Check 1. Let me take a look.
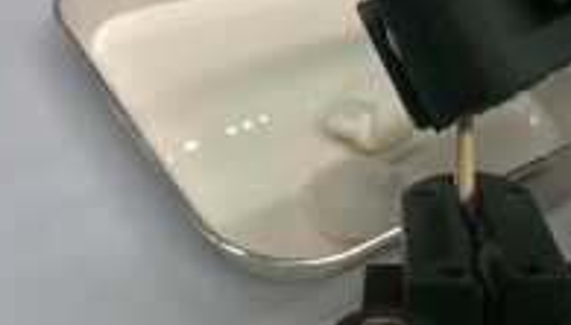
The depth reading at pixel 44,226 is 19 cm.
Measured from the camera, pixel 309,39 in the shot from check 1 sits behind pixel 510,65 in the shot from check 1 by 17 cm.
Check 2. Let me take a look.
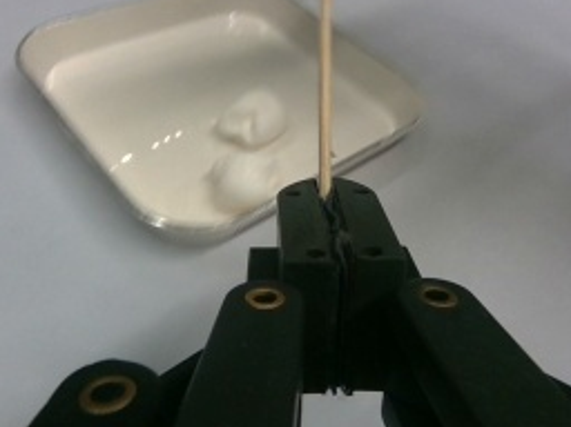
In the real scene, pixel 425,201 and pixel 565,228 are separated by 6 cm, point to point.
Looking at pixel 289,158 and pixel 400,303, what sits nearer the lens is pixel 400,303.
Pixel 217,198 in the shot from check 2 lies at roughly 20 cm from the camera.
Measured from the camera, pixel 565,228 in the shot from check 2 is 22 cm away.
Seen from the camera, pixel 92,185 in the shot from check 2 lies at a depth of 20 cm.
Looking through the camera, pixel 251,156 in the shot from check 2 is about 20 cm away.
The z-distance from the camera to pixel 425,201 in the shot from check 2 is 22 cm.
